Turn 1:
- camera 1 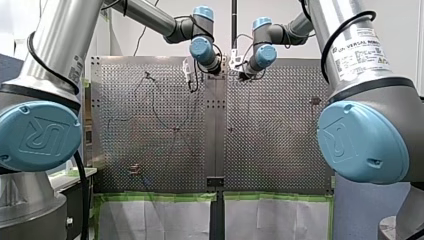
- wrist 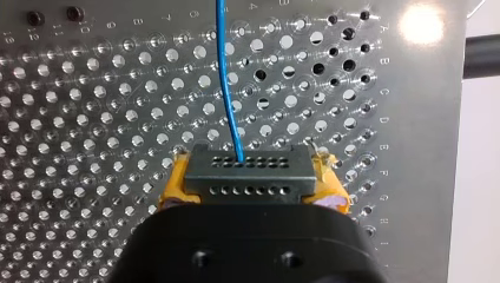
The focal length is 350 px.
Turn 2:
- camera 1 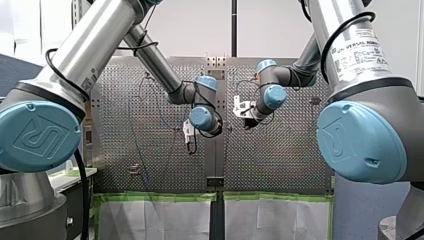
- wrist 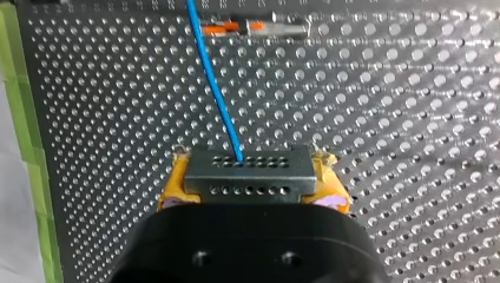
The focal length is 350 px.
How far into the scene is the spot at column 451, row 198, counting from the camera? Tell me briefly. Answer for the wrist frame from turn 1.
About 28.5 centimeters.
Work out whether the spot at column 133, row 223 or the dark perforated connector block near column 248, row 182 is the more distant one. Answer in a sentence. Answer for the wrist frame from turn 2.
The spot at column 133, row 223 is more distant.
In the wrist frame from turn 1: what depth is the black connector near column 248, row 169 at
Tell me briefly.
Around 11.5 centimeters.
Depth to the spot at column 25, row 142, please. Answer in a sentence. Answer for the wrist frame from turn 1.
It's about 28.6 centimeters away.
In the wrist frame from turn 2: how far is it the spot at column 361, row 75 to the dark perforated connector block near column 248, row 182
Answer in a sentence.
The distance is about 24.5 centimeters.
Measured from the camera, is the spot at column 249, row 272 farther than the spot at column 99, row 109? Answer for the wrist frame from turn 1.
no
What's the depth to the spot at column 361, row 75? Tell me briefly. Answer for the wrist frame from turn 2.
Looks like 32.1 centimeters.
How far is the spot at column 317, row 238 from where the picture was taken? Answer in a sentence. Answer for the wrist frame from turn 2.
Its depth is about 7.8 centimeters.
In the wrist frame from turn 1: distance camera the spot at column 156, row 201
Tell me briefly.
About 29.2 centimeters.
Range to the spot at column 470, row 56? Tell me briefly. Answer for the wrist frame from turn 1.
About 26.4 centimeters from the camera.
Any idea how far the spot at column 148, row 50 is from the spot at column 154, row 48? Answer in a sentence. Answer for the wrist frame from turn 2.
My estimate is 0.8 centimeters.
